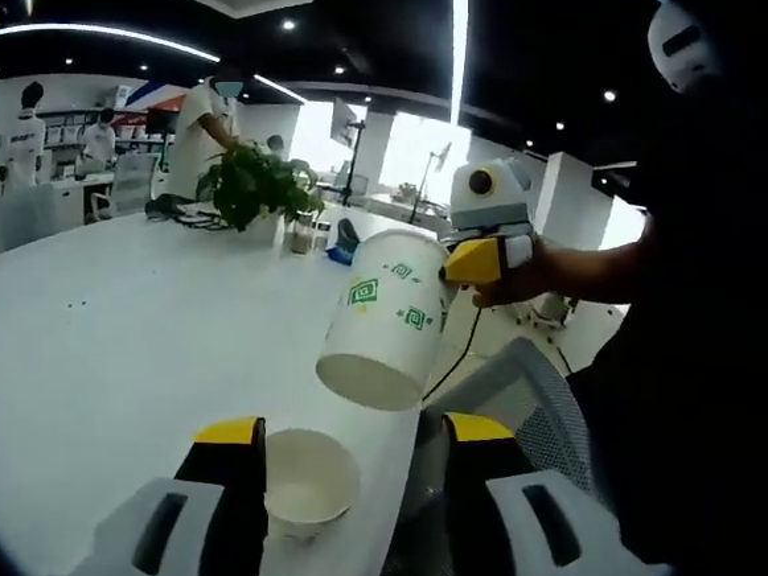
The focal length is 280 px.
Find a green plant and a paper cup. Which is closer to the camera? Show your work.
Green plant: pixel (253, 182), depth ~ 68.8 cm
Paper cup: pixel (376, 361), depth ~ 11.5 cm
Depths: 11.5 < 68.8
Closer: paper cup
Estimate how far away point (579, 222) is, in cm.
355.9
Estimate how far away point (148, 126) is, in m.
2.60
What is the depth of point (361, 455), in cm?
27.4
